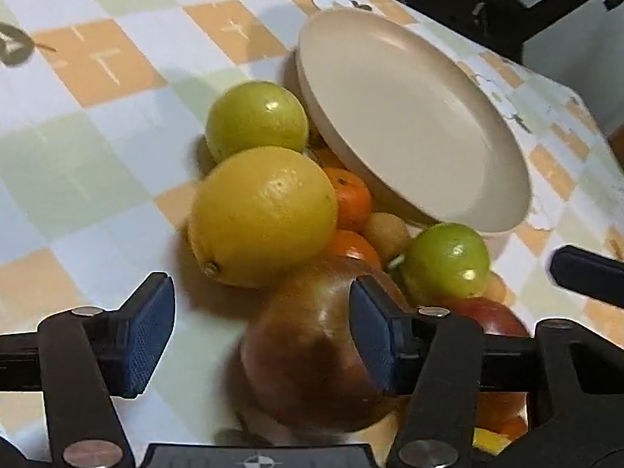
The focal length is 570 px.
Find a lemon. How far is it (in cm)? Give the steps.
Pixel: (261, 216)
Edges: (195, 255), (324, 173)
Apparent size = sqrt((324 - 195)^2 + (255 - 173)^2) = 153 px
True size ≈ 5.9 cm
Distance = focal length * true size / apparent size = 570 * 5.9 / 153 = 22.0 cm
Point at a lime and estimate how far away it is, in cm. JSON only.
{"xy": [447, 261], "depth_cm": 26.0}
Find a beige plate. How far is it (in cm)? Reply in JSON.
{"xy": [396, 110], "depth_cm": 38.6}
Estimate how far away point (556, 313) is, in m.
0.338
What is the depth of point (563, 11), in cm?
110.5
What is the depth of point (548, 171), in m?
0.464
